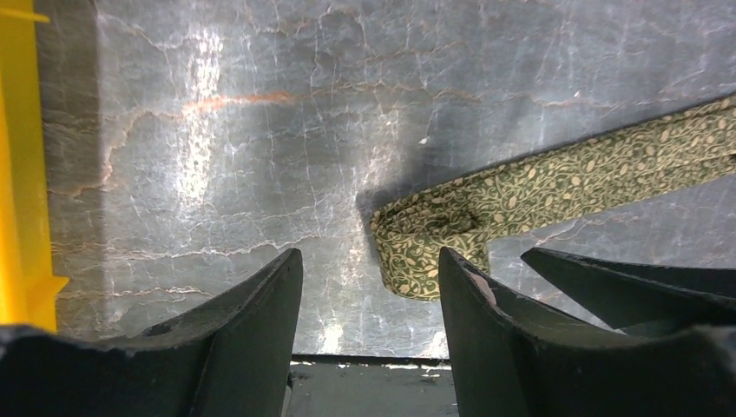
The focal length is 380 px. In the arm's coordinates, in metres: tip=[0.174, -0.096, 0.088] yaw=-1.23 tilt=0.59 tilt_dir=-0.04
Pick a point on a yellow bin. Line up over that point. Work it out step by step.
Yellow bin: pixel (23, 143)
Going straight down, the gripper lands at: (337, 196)
Error right in the image ≈ -0.137 m
Error up in the image ≈ 0.042 m
Image right, in the arm's axes = (cos(yaw), sin(yaw)) = (cos(-1.23), sin(-1.23)) = (0.334, -0.942)
Image up, in the arm's axes = (-sin(yaw), cos(yaw)) = (0.942, 0.334)
Move = error right × image right + error up × image up = -0.137 × (0.334, -0.942) + 0.042 × (0.942, 0.334) = (-0.006, 0.143) m
Target = tip + move = (0.174, -0.096) + (-0.006, 0.143) = (0.168, 0.047) m
Length of the move = √((-0.006)² + 0.143²) = 0.143 m
Lined up before moving (within 0.02 m)? 0.143 ≥ 0.02, so no
